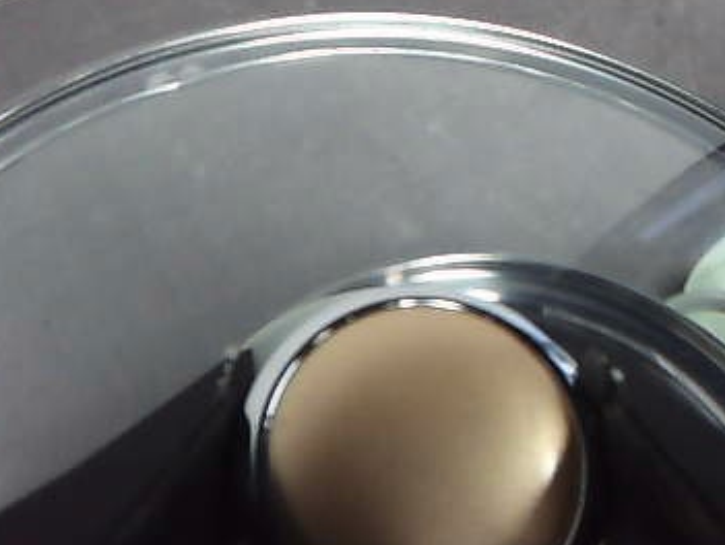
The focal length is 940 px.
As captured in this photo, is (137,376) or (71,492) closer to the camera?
(71,492)

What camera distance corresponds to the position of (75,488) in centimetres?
9.5

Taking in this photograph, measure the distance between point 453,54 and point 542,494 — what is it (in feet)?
0.39

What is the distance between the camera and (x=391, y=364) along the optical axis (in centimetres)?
10.9

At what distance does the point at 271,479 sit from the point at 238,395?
0.01m

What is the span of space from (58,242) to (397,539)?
0.43 metres

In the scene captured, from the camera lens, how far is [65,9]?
0.69m

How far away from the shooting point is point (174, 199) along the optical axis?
1.688ft

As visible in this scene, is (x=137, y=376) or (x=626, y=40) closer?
(x=137, y=376)

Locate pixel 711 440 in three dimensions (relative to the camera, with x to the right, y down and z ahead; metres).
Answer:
(0.037, 0.018, 0.100)

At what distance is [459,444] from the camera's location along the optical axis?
0.10 meters

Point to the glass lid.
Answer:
(158, 230)

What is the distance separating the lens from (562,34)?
25.60 inches

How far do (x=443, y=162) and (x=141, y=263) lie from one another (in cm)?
17.8

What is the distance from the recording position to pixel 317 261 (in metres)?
0.54

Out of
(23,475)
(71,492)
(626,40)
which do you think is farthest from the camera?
(626,40)

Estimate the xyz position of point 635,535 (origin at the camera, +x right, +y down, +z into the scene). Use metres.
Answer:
(0.030, 0.029, 0.105)

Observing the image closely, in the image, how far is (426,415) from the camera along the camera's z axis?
4.18 inches
